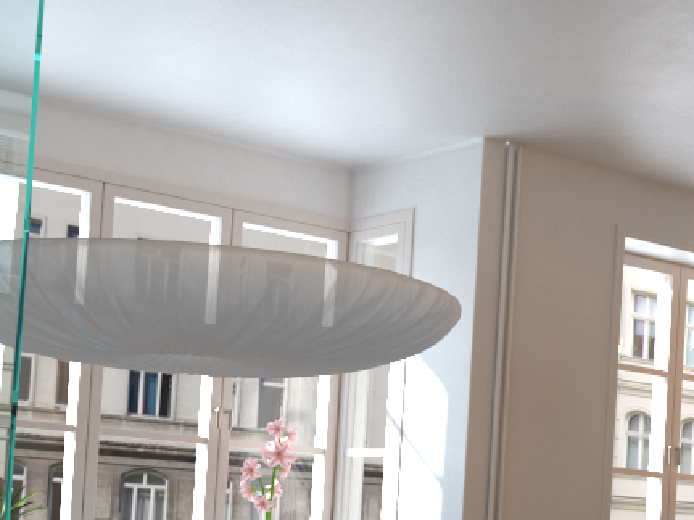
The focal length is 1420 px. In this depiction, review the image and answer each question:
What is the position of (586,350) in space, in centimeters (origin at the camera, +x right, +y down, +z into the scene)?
(114, 43, 683)

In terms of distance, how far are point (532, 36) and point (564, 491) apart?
2378mm

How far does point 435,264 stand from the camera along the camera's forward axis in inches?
263

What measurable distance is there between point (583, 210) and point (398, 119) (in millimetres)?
1118

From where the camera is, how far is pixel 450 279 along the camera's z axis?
658 cm

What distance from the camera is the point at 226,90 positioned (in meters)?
6.06

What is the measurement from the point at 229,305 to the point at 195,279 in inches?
4.4

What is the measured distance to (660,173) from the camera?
7025 millimetres

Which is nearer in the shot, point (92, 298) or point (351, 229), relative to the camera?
point (92, 298)

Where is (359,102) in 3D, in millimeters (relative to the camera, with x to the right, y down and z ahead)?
(51, -649, 6121)

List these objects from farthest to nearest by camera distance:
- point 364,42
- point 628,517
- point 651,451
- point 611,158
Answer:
point 628,517 → point 651,451 → point 611,158 → point 364,42

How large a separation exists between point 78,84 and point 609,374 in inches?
111

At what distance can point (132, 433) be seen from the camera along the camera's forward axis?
251 inches

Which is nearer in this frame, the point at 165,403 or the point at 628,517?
the point at 628,517

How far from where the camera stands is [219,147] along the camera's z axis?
682 cm

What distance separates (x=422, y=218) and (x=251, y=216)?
32.0 inches

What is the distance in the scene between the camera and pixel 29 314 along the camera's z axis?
134 inches

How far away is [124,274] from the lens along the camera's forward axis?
320cm

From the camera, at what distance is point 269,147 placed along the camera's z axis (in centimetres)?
693

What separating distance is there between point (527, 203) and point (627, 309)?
46.8 metres

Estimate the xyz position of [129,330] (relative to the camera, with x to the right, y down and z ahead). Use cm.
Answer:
(-52, 17, 338)

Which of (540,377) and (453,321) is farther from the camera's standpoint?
(540,377)

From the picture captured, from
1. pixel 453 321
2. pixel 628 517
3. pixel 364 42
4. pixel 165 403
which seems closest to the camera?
pixel 453 321
